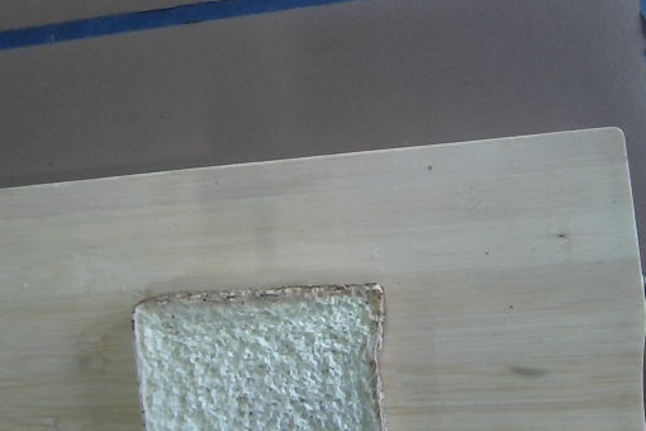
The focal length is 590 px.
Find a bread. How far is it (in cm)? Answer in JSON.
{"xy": [260, 379], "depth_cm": 25.6}
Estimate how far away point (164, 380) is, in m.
0.260
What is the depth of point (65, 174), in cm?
30.0
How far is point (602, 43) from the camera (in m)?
0.265
